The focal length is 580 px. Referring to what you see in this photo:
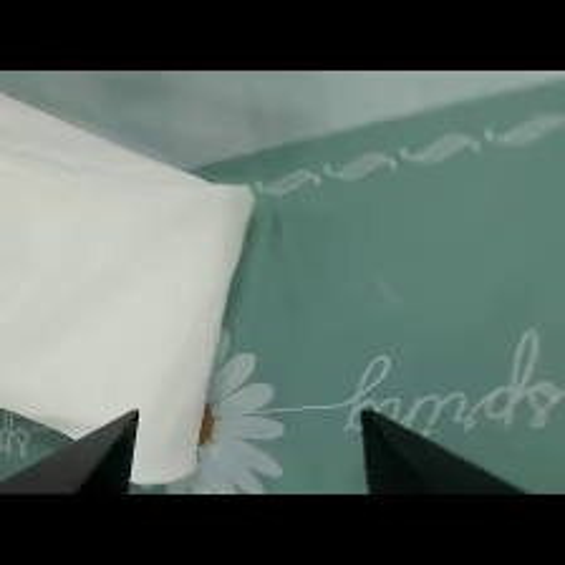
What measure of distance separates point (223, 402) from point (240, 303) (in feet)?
0.206

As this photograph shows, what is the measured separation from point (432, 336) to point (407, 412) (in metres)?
0.043

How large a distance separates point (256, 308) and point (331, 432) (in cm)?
8.2

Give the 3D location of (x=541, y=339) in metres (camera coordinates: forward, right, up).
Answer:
(0.271, 0.138, -0.012)

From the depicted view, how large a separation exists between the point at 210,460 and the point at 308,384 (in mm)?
88

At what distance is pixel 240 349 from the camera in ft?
1.109

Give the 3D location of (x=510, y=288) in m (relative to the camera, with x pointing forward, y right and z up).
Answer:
(0.273, 0.125, 0.012)

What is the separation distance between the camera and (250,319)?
0.332 meters

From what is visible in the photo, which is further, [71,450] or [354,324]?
[354,324]

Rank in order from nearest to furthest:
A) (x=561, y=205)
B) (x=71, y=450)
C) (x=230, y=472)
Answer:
(x=71, y=450)
(x=561, y=205)
(x=230, y=472)

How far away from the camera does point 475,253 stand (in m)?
0.276

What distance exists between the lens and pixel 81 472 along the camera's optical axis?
144mm

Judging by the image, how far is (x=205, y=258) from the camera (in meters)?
0.330

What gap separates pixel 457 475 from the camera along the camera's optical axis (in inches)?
5.57

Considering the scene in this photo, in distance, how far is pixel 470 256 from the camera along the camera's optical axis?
10.89 inches

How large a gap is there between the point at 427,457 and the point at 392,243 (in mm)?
157

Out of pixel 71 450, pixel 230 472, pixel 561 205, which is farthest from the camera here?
pixel 230 472

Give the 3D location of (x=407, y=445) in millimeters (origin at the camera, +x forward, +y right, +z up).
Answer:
(162, 45, -37)

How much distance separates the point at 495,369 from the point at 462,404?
0.024 metres

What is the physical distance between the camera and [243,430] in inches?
13.73

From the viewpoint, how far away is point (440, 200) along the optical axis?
277 millimetres

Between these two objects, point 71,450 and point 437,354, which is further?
point 437,354
